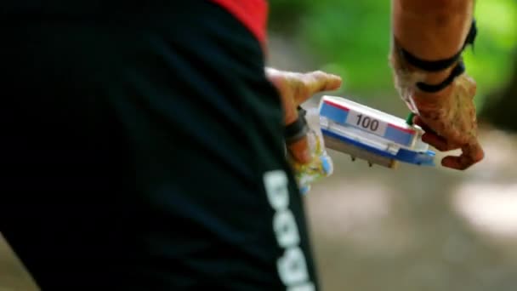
Of the black elastic wristband at <440, 62> and the point at <69, 137>, the camera is farther from the black elastic wristband at <440, 62>.
Weighing the point at <90, 136> against the punch card device for camera distance, the nearer is the point at <90, 136>.
As far as I can tell, the point at <62, 60> is 1113mm from the camera.
In camera coordinates, the point at <13, 23> has a depth of 1124mm.
